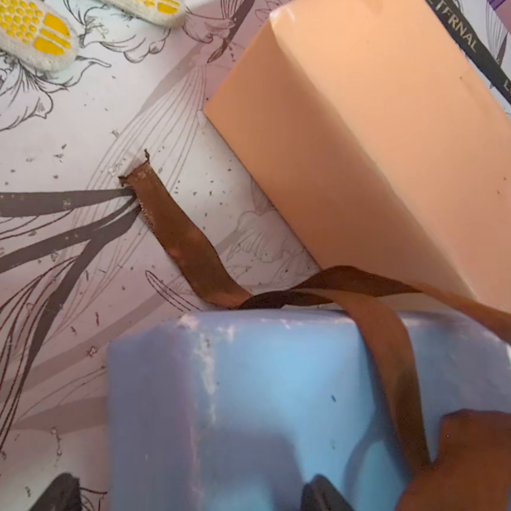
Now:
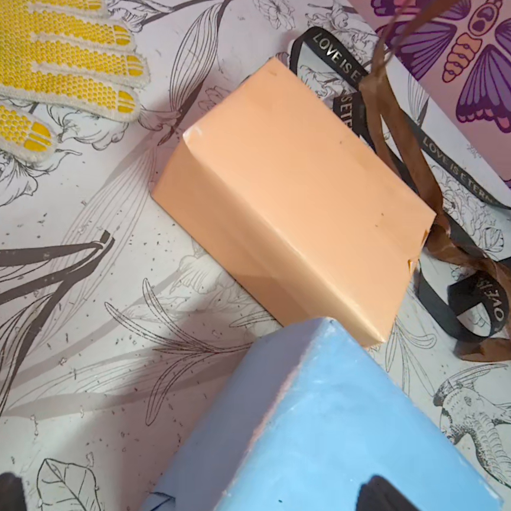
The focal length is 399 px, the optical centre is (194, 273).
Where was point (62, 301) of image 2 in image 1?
[89, 268]
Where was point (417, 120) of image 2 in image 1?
[497, 59]
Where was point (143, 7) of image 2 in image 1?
out of view
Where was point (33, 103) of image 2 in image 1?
out of view
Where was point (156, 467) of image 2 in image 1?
hidden
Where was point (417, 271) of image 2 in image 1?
hidden
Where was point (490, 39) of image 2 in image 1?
out of view
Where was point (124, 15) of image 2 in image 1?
out of view
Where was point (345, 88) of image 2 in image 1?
hidden
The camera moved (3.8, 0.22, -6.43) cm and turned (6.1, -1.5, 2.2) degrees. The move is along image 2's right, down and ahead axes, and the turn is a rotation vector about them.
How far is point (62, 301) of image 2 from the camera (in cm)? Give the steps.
Same point in image 1: (89, 268)
Lens distortion: small
With the camera's turn undone = (89, 268) rotated by (-6.1, 1.5, -2.2) degrees = (100, 314)
Parallax in x = 100 - 62 = 38 px
Pixels from centre = 100 - 194 = -94 px
Depth = (focal length * move right - pixels from centre * move ahead) / parallax = (399 * 3.8 - (-94) * (-6.43)) / 38 = (1516.2 - 604.42) / 38 = 911.78 / 38 = 24.0 cm
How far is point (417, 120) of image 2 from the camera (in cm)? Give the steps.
Same point in image 1: (497, 59)
Lens distortion: small, but non-square pixels can throw off triangulation
Estimated depth: about 46.6 cm
